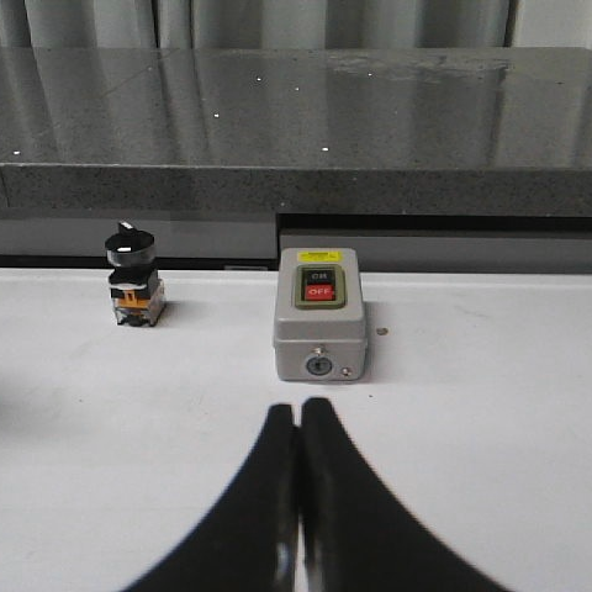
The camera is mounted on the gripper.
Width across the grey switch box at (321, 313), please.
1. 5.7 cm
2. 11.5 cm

1

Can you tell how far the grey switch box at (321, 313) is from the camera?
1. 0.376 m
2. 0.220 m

1

